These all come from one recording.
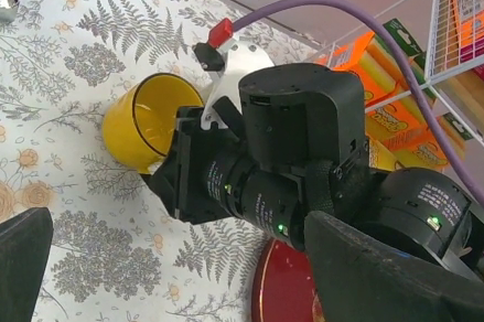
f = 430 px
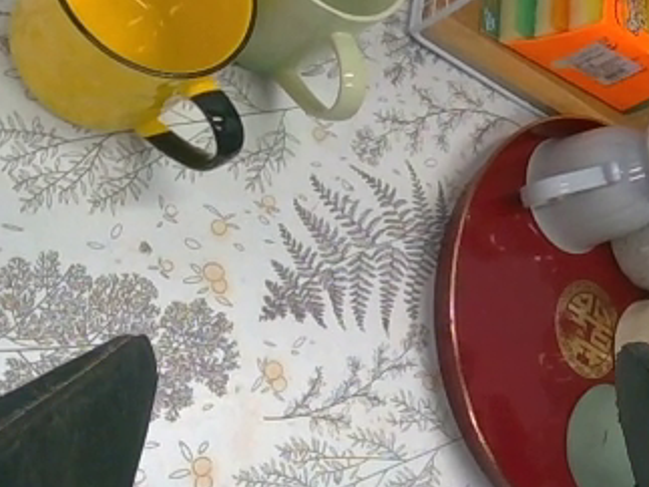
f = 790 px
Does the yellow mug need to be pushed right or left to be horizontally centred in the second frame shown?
Right
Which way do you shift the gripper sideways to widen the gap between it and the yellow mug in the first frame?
Right
